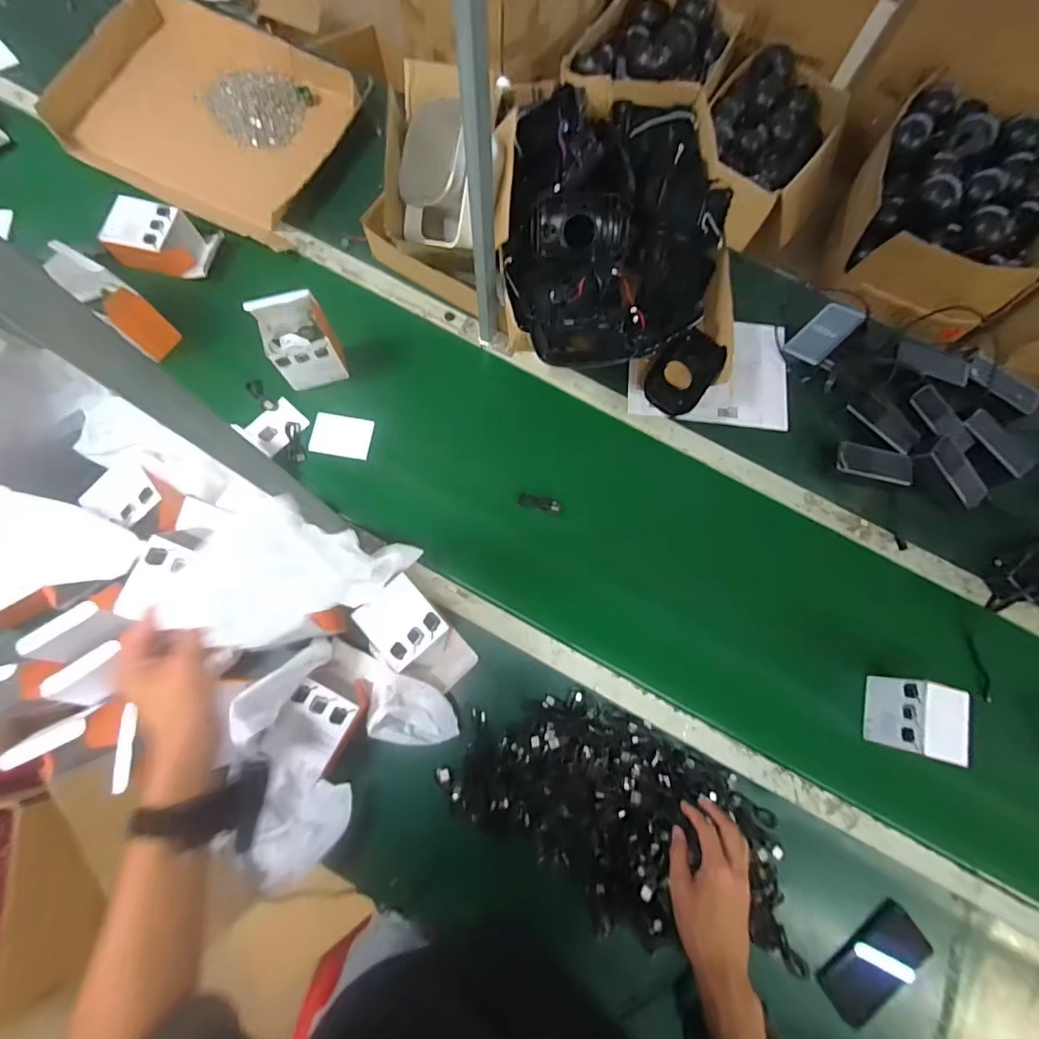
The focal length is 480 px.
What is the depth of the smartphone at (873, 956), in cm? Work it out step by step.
Opposite edges: (832, 1006), (916, 924)
Actual size across the line of sight ≈ 16.7 cm
Size in pixels = √((916 − 832)² + (1006 − 924)²) = 117 px
Distance = focal length × actual size / size in pixels = 480 × 16.7 / 117 = 68.5 cm
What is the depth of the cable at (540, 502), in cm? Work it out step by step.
Opposite edges: (517, 498), (563, 508)
Actual size across the line of sight ≈ 8.1 cm
Size in pixels = √((563 − 517)² + (508 − 498)²) = 47 px
Distance = focal length × actual size / size in pixels = 480 × 8.1 / 47 = 82.7 cm
